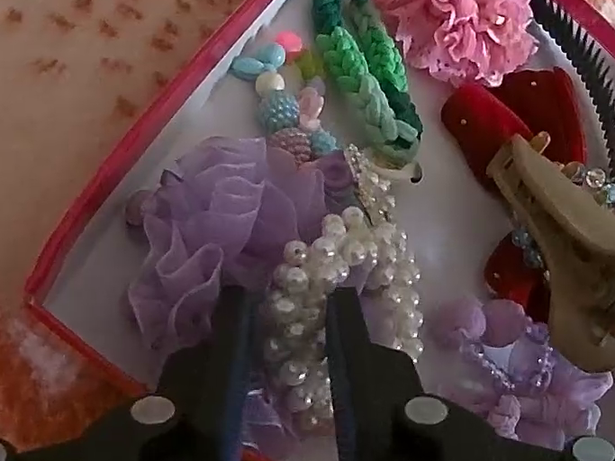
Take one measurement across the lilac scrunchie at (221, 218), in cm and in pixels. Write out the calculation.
Actual span ~ 5.4 cm
Opposite edges: (132, 313), (289, 155)
Apparent span = sqrt((289 - 132)**2 + (313 - 155)**2) = 223 px
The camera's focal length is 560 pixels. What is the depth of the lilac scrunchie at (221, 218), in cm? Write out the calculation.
Distance from the camera = focal length * actual span / apparent span = 560 * 5.4 / 223 = 13.6 cm
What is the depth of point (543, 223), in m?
0.157
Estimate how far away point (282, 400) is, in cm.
11.9
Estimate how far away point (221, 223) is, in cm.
12.3
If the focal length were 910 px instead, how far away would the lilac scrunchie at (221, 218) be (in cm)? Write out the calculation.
Distance from the camera = focal length * actual span / apparent span = 910 * 5.4 / 223 = 22.0 cm
